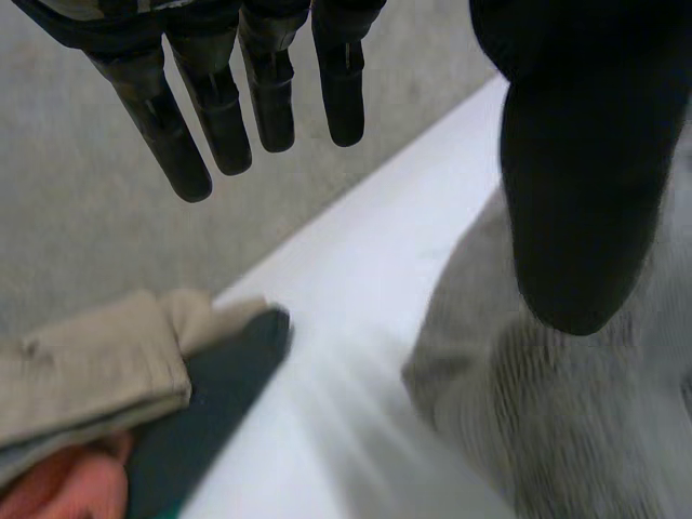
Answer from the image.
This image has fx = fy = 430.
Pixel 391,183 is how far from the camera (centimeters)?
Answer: around 63.6 cm
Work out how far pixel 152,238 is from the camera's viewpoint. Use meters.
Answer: around 0.644 m
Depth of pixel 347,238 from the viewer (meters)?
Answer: around 0.556 m
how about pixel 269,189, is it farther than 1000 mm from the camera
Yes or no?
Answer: no
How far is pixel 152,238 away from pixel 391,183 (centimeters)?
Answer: around 37.2 cm
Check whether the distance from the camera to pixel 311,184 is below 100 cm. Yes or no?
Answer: yes
